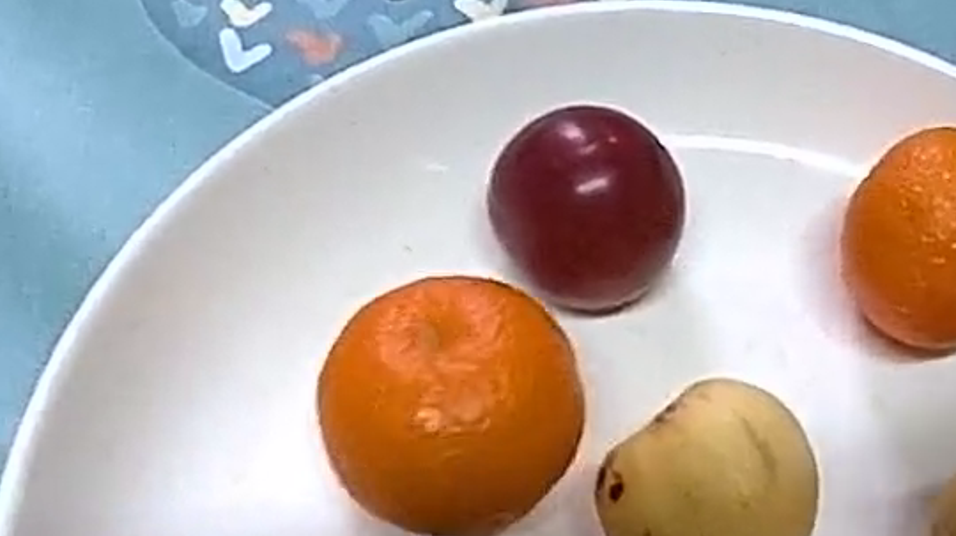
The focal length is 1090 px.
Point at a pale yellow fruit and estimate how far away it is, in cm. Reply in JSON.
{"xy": [709, 489], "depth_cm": 17.1}
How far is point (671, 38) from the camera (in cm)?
23.1
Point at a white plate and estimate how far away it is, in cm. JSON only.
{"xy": [105, 469], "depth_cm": 18.9}
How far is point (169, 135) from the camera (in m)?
0.257
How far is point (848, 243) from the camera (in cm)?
20.4
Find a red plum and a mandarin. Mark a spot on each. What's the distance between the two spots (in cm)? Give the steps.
Red plum: at (585, 206), depth ~ 20.1 cm
Mandarin: at (450, 402), depth ~ 17.5 cm
Difference in the image plane ~ 4.2 cm
Depth difference = 20.1 - 17.5 = 2.6 cm
Distance = sqrt(difference in the image plane**2 + depth difference**2) = sqrt(4.2**2 + 2.6**2) = 4.9 cm
